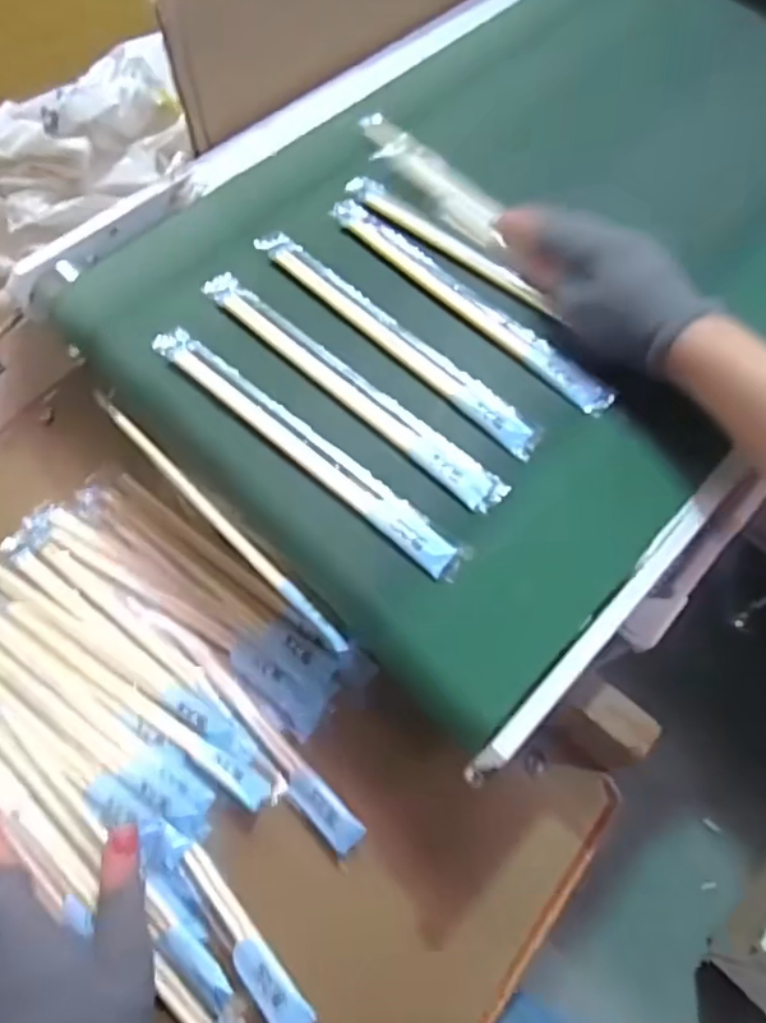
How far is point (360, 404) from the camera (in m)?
0.438
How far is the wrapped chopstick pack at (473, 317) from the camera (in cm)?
47.5
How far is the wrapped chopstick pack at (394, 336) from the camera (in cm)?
46.1
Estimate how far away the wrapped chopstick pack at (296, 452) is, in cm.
42.0
